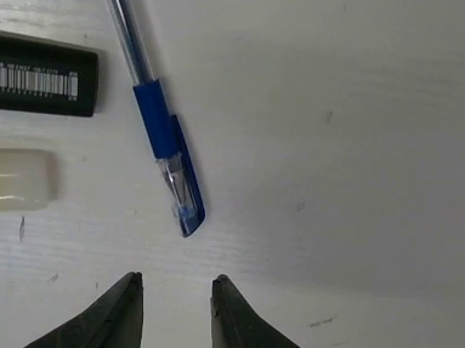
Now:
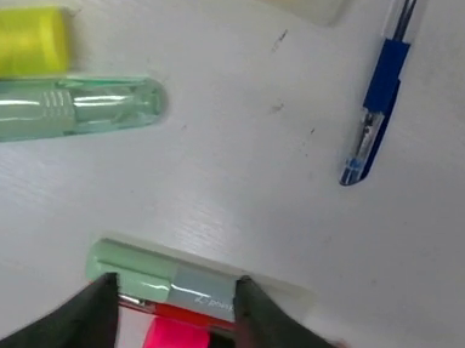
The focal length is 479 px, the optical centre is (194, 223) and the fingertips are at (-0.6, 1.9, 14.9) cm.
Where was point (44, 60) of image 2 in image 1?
out of view
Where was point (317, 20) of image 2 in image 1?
[34, 205]
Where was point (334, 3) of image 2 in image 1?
[39, 188]
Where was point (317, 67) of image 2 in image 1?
[66, 235]
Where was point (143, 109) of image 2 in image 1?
out of view
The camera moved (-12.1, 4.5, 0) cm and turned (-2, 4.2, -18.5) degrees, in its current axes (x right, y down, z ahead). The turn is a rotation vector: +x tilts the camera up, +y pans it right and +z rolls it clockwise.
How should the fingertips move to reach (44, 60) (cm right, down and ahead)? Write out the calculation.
Same point in image 1: out of view, so can't triangulate
Depth by eye ≈ 19.4 cm
Right of the camera = (x - centre x) * depth / focal length = (44 - 194) * 19.4 / 479 = -6.1 cm
Down from the camera = (y - centre y) * depth / focal length = (60 - 223) * 19.4 / 479 = -6.6 cm
Offset = (right, down, depth) - fingertips = (-6.1, -6.6, 19.4) - (-0.6, 1.9, 14.9) = (-5.5, -8.5, 4.5) cm
Between the fingers? no
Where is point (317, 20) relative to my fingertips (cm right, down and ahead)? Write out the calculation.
Same point in image 1: (34, 205)
Lens distortion: small
Without the rotation = (34, 205) rotated by (2, -4.2, 18.5) degrees = (11, 131)
Disparity in x = 11 - 317 = -306 px
Pixels from centre = 11 - 194 = -183 px
Depth = (focal length * move right - pixels from centre * move ahead) / disparity = (479 * (-12.1) - (-183) * 0) / (-306) = (-5795.9 - 0) / (-306) = -5795.9 / (-306) = 18.9 cm
Right of the camera = (x - centre x) * depth / focal length = (317 - 194) * 18.9 / 479 = 4.9 cm
Down from the camera = (y - centre y) * depth / focal length = (20 - 223) * 18.9 / 479 = -8.0 cm
Offset = (right, down, depth) - fingertips = (4.9, -8.0, 18.9) - (-0.6, 1.9, 14.9) = (5.5, -9.9, 4.0) cm
Between the fingers? no
